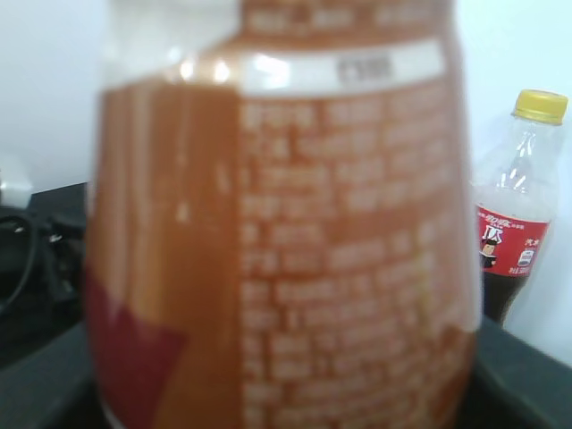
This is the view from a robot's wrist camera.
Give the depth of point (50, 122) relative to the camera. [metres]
Looks like 0.519 m.
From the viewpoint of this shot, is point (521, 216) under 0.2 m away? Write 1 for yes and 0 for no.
0
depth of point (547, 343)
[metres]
Estimated at 0.367 m.
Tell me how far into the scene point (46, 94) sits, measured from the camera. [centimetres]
The camera is 50.5 cm from point (46, 94).
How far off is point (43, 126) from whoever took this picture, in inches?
About 20.5 in from the camera.
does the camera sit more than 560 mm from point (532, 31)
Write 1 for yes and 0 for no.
0
